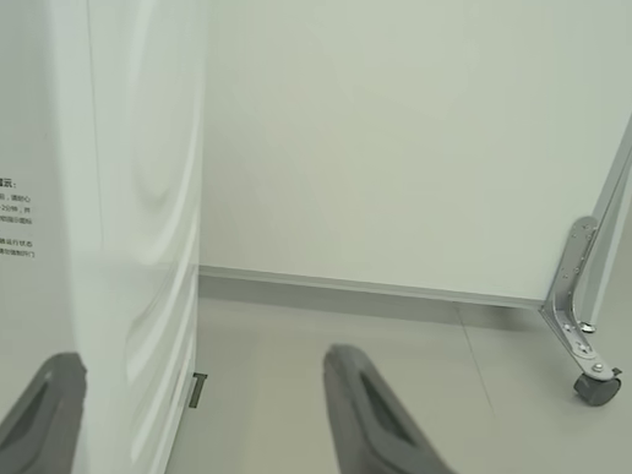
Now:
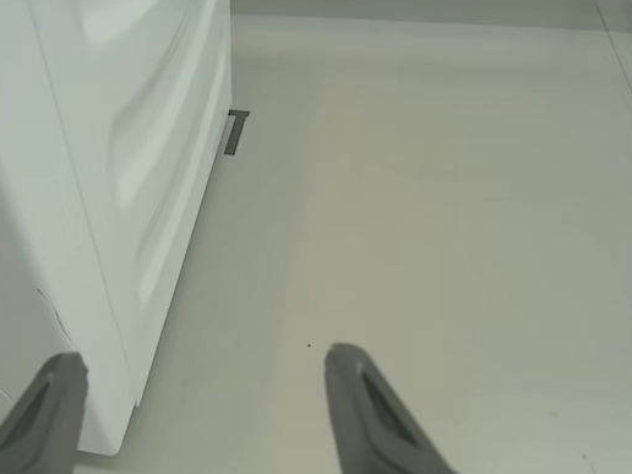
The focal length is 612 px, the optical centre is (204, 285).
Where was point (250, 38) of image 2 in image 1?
[214, 319]
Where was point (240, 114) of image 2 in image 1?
[201, 376]
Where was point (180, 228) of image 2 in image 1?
[160, 470]
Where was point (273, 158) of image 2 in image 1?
[225, 414]
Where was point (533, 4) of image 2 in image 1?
[414, 302]
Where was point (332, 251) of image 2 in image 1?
out of view
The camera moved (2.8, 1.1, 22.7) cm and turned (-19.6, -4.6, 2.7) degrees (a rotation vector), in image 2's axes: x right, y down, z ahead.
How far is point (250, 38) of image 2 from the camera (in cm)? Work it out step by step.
In image 1: (214, 319)
Lens distortion: small
Corrected for the turn = (214, 319) rotated by (19.6, 4.6, -2.7) degrees = (262, 102)
Parallax in y = 102 - 38 = 64 px
Pixels from centre = 102 - 285 = -183 px
Depth = (focal length · move down - pixels from centre · move ahead) / parallax = (612 · 1.1 - (-183) · 22.7) / 64 = (673.2 - (-4154.1)) / 64 = 4827.3 / 64 = 75.4 cm
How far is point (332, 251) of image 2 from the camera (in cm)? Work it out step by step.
In image 1: out of view, so can't triangulate
Depth ≈ 51.8 cm
